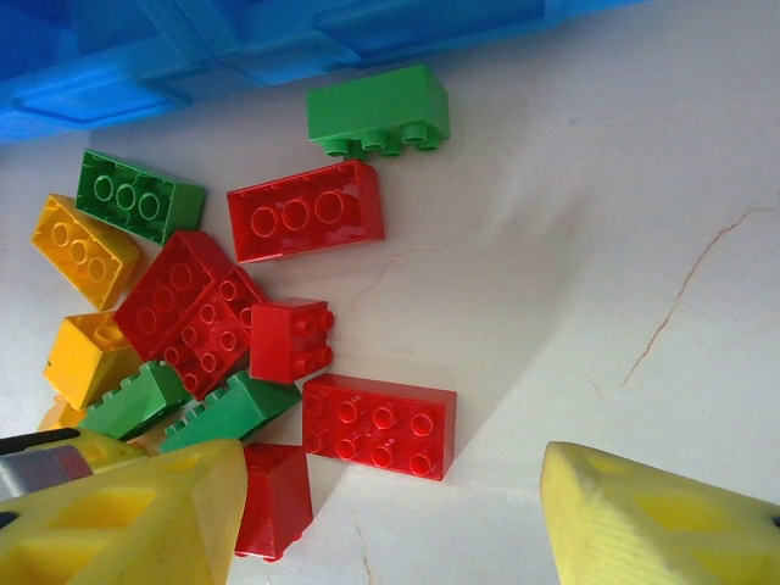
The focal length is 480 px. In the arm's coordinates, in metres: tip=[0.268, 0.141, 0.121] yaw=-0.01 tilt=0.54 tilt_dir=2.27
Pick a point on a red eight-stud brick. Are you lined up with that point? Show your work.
Red eight-stud brick: at (379, 422)
Spot straight below the gripper: (489, 359)
Error right in the picture ≈ -0.039 m
Error up in the picture ≈ -0.024 m
Picture right, in the arm's axes = (cos(yaw), sin(yaw)) = (cos(-0.01), sin(-0.01)) = (1.000, -0.010)
Picture up, in the arm's axes = (-sin(yaw), cos(yaw)) = (0.010, 1.000)
Move = error right · picture right + error up · picture up = -0.039 · (1.000, -0.010) + (-0.024) · (0.010, 1.000) = (-0.039, -0.024) m
New position = tip + move = (0.268, 0.141) + (-0.039, -0.024) = (0.229, 0.117) m
Length of the move = √((-0.039)² + (-0.024)²) = 0.046 m
Lined up (within 0.02 m)? 0.046 ≥ 0.02, so no
